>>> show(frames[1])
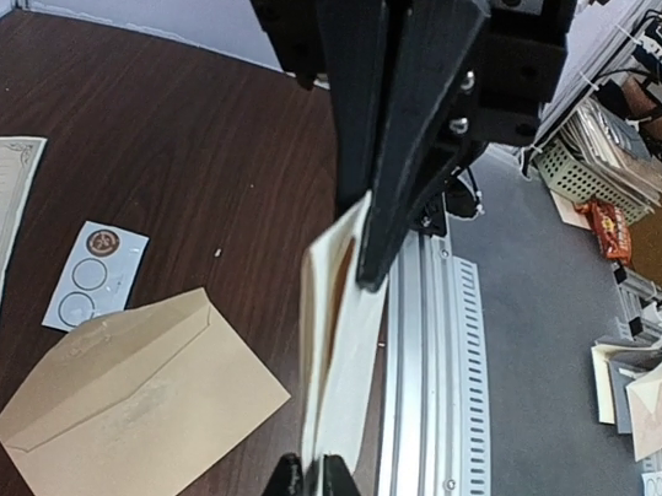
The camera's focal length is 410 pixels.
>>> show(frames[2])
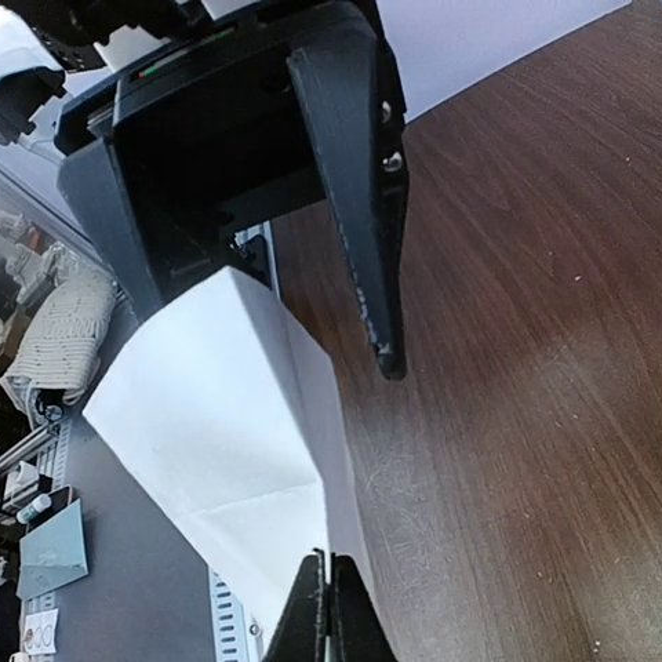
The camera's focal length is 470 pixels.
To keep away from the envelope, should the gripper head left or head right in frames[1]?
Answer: right
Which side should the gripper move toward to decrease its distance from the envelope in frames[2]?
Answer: left
